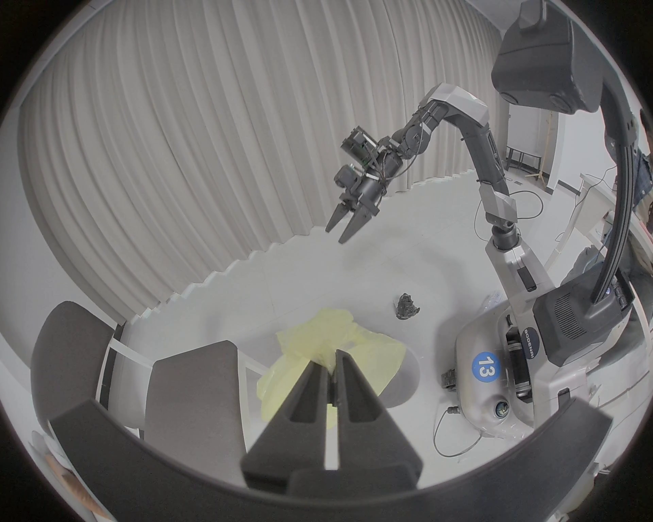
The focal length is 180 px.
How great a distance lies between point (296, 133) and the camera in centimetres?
103.3

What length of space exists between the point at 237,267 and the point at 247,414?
49.13 inches

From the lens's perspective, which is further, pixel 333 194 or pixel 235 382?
pixel 333 194

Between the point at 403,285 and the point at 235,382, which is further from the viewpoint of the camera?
the point at 403,285

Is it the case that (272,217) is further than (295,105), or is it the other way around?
(272,217)

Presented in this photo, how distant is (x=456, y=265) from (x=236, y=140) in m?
1.62

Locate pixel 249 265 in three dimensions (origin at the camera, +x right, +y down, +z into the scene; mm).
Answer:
(-645, 47, 1389)

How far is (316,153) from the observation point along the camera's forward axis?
3.880 feet

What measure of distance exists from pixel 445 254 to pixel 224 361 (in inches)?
50.49

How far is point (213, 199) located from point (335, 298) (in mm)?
1061

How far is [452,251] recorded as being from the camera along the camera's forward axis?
1.05 meters

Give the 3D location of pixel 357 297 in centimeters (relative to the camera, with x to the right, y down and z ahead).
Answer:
(16.8, 21.1, 96.7)

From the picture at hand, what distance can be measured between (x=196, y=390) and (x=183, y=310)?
119.0 cm

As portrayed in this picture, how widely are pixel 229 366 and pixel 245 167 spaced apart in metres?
1.17

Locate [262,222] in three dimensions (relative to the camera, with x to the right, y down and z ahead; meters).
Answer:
(-0.523, -0.301, 1.350)

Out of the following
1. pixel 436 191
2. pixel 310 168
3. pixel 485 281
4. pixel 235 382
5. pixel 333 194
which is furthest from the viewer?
pixel 436 191

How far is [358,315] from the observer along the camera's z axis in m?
0.89

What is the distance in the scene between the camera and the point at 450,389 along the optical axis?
1.626 ft

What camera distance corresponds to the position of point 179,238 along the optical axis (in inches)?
42.75

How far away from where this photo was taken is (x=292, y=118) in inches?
38.00

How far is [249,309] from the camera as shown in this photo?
3.444 ft

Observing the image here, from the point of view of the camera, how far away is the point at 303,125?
3.278 feet

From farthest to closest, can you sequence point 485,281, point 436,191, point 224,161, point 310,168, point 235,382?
point 436,191 > point 310,168 > point 224,161 > point 485,281 > point 235,382
